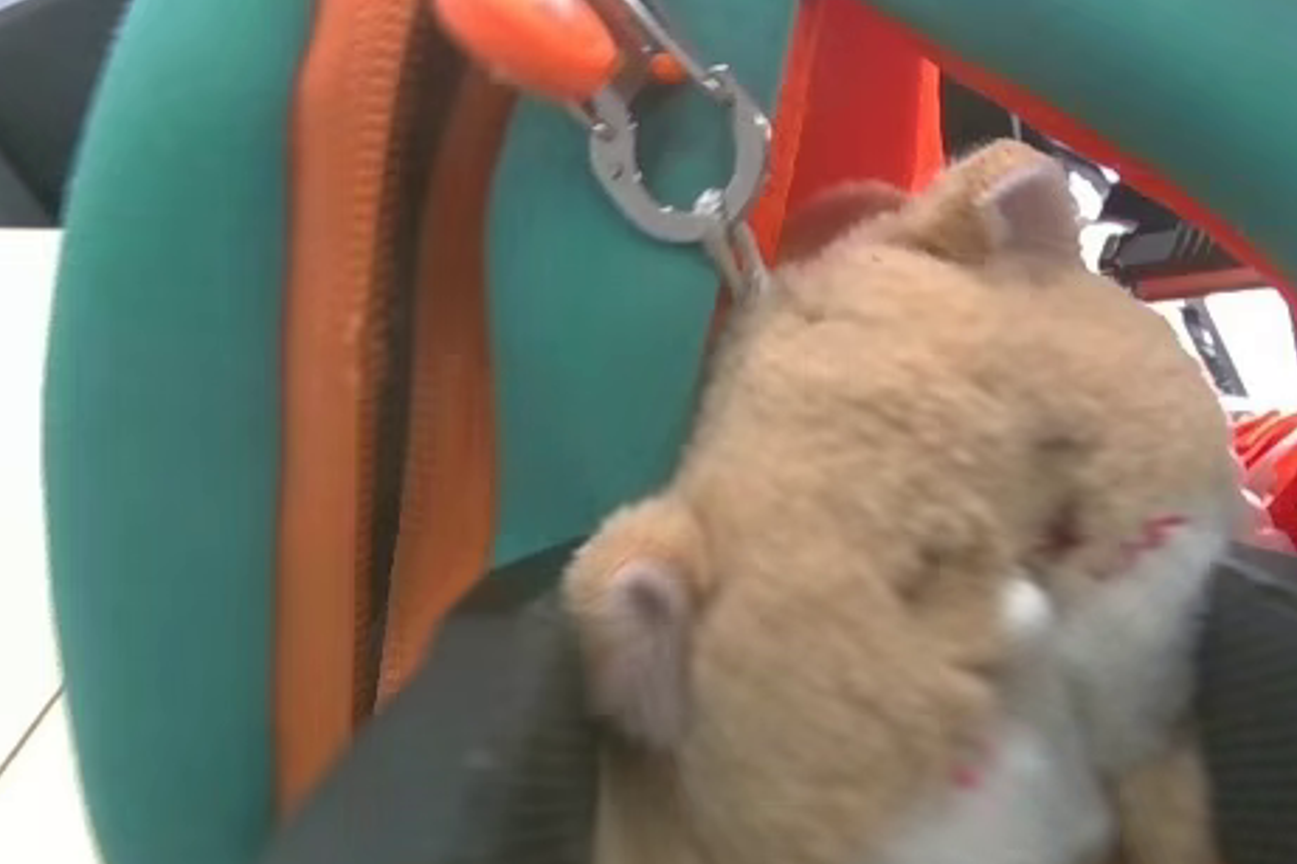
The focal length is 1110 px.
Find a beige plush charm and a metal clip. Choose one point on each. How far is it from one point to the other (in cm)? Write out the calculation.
Beige plush charm: at (943, 716), depth ≈ 8.1 cm
Metal clip: at (662, 111), depth ≈ 9.0 cm
Offset across the image ≈ 5.2 cm
Depth offset = 9.0 - 8.1 = 0.9 cm
Total distance = √(offset across the image² + depth offset²) = √(5.2² + 0.9²) = 5.3 cm
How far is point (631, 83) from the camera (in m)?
0.089
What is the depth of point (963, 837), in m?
0.082
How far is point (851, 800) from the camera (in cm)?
8.1
